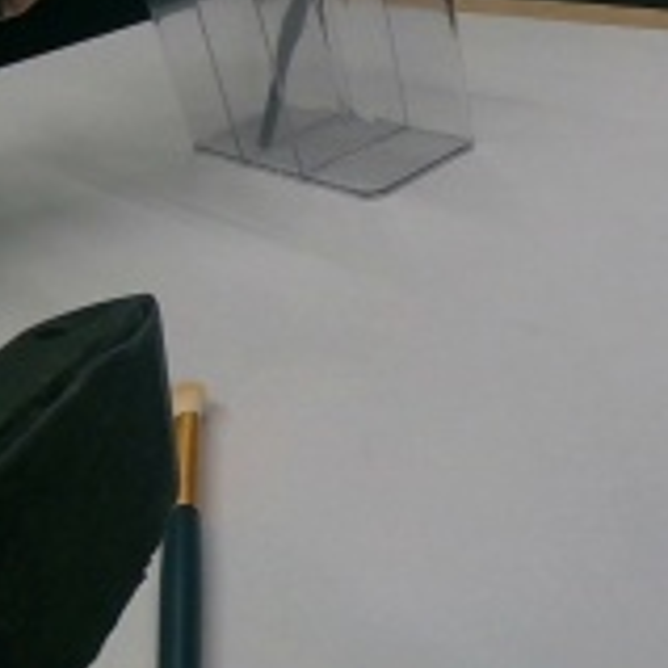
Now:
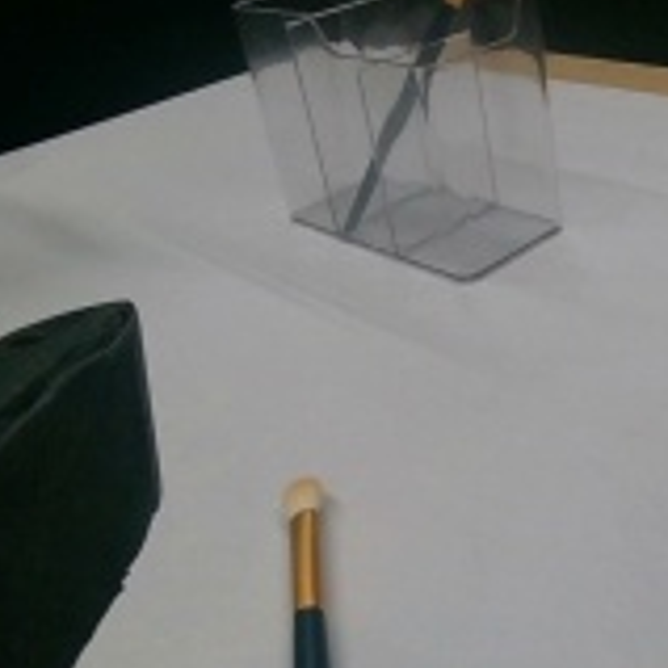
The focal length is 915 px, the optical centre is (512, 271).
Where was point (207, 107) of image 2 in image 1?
[115, 49]
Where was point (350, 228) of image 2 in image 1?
[255, 154]
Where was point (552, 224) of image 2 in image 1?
[463, 141]
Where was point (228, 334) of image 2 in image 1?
[121, 258]
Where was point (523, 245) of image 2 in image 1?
[432, 161]
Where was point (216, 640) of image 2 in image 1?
hidden
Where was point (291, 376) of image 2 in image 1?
[185, 294]
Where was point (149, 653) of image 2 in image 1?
hidden
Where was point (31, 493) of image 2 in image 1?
on the gripper
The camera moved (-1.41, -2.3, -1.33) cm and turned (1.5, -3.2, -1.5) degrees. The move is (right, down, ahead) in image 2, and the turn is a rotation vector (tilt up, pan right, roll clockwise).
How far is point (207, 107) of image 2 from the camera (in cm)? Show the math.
In image 1: (115, 49)
Lens distortion: small
Without the rotation = (115, 49) rotated by (-1.5, 3.2, 1.5) degrees = (182, 69)
Parallax in y = 69 − 107 = -38 px
Pixels from centre = 69 − 271 = -202 px
Depth = (focal length × move down − pixels from centre × move ahead) / parallax = (915 × (-2.3) − (-202) × (-1.33)) / (-38) = (-2104.5 − 268.66) / (-38) = -2373.16 / (-38) = 62.5 cm
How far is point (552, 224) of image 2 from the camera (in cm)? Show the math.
In image 1: (463, 141)
Lens distortion: small
Without the rotation = (463, 141) rotated by (-1.5, 3.2, 1.5) degrees = (517, 165)
Parallax in y = 165 − 224 = -59 px
Pixels from centre = 165 − 271 = -106 px
Depth = (focal length × move down − pixels from centre × move ahead) / parallax = (915 × (-2.3) − (-106) × (-1.33)) / (-59) = (-2104.5 − 140.98) / (-59) = -2245.48 / (-59) = 38.1 cm
